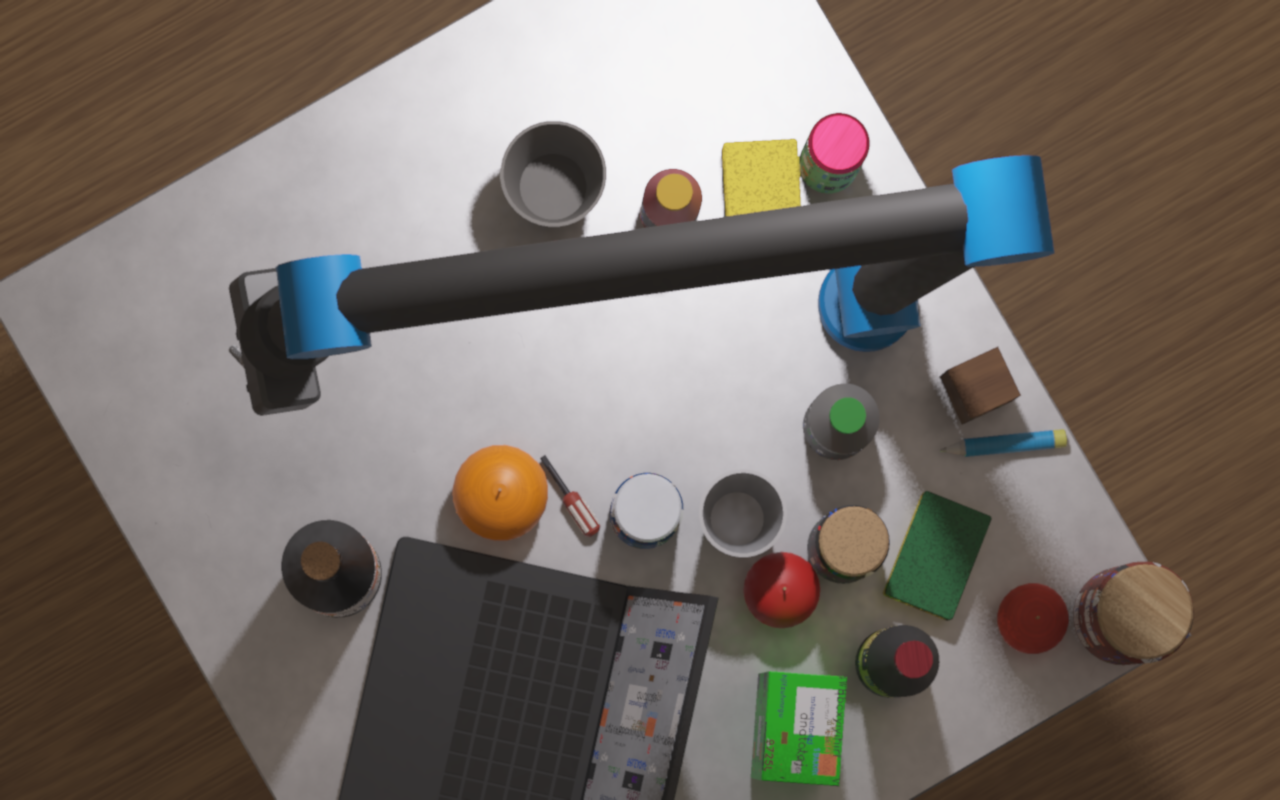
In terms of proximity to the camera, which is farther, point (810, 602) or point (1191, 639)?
point (1191, 639)

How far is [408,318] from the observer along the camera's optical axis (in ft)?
10.127

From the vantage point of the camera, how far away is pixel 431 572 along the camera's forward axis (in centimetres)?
351.1

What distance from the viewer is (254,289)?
322.9 cm

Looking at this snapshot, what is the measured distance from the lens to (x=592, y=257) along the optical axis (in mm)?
3034

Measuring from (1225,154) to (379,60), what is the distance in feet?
3.069

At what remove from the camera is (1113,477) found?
4441mm

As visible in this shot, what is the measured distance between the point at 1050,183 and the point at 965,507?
1023 millimetres

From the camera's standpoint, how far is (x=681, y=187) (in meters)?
3.416

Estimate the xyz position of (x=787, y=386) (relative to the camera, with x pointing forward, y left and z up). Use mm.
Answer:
(3543, -129, 12)

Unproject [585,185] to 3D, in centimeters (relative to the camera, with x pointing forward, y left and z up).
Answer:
(354.8, 4.8, 18.7)

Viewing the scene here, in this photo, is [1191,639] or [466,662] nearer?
[466,662]

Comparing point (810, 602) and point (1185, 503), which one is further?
point (1185, 503)

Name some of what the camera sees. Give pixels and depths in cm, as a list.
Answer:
- bottle (897,661): 329.6 cm
- can (834,152): 342.5 cm

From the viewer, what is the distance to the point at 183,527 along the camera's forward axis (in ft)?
11.549

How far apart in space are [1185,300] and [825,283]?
40.85 inches

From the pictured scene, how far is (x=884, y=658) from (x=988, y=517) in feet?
0.703

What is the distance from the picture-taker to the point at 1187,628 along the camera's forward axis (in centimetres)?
338.9
